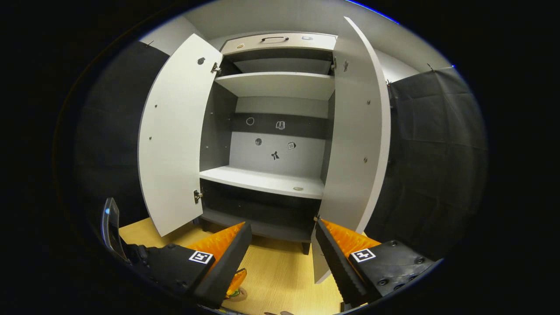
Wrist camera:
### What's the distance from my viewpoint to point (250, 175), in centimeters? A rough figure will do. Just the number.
29

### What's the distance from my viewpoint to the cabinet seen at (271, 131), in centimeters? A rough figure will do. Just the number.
33

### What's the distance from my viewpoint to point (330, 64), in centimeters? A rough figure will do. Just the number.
22

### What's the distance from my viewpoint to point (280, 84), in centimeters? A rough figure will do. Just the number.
24

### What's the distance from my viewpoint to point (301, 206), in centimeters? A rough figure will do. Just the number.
35

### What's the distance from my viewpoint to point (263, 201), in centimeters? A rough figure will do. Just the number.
36

